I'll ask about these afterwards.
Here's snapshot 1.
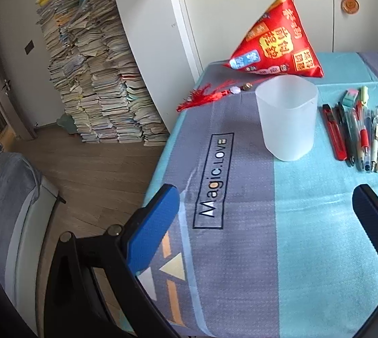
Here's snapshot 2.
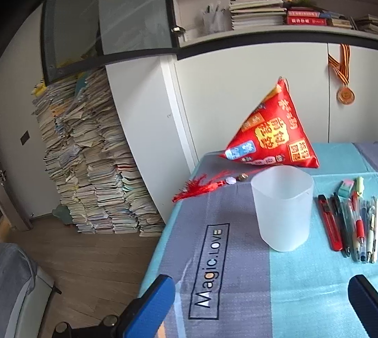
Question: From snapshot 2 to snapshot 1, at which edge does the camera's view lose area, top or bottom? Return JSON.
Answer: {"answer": "top"}

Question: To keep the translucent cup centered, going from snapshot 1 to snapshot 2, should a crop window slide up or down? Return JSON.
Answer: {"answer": "down"}

